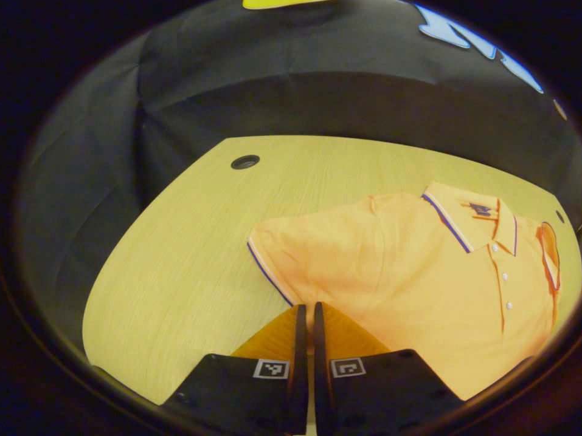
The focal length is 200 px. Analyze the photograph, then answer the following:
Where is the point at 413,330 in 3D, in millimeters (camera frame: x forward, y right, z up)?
(116, 103, -111)

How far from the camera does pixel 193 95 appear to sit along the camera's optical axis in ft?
1.321

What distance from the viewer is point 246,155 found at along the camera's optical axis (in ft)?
1.290

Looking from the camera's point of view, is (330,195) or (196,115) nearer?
(330,195)

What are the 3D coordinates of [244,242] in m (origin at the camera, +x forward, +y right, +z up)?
(0.224, -0.056, -0.033)

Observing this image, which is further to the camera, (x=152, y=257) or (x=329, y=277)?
(x=152, y=257)

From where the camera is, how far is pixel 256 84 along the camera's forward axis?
0.357 meters

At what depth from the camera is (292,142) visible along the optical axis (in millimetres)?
411

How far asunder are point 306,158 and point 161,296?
0.342m

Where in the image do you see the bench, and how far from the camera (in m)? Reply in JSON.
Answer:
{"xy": [187, 242], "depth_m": 0.236}

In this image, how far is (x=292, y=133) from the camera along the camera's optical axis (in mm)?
447

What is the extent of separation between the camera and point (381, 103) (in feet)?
1.020

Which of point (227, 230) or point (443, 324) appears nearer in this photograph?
point (443, 324)

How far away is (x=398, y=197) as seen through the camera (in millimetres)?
221

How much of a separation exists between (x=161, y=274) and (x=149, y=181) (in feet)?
2.099

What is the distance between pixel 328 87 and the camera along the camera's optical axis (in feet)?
1.070

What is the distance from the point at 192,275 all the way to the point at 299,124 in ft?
1.370

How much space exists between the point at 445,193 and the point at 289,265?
9.95 inches
